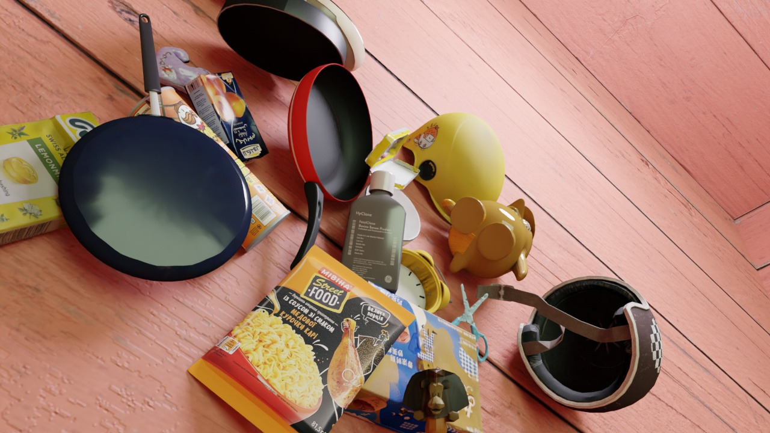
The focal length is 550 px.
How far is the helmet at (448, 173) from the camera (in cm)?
110.1
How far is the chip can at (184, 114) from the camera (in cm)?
69.8
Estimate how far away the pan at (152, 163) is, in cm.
62.6
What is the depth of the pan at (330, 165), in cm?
81.1
